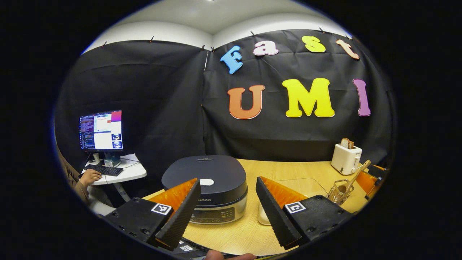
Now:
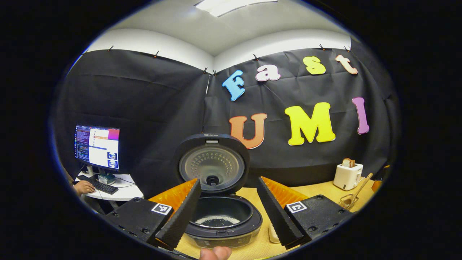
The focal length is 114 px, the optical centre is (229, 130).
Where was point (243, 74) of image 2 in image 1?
[241, 49]
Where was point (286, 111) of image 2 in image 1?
[283, 83]
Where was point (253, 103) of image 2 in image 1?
[251, 75]
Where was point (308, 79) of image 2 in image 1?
[306, 55]
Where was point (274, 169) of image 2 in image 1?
[271, 141]
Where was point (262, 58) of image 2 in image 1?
[260, 35]
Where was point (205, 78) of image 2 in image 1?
[203, 54]
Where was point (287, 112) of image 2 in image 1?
[285, 85]
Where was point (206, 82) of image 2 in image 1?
[205, 58]
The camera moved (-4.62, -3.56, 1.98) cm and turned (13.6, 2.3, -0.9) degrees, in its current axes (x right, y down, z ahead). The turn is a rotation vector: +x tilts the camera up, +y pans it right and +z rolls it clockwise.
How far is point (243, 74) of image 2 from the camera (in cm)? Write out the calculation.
Match in image 1: (241, 49)
Lens distortion: too large to triangulate
Depth by eye ≈ 94.7 cm
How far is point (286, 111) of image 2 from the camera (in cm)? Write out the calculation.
Match in image 1: (283, 83)
Lens distortion: too large to triangulate
Depth by eye ≈ 68.7 cm
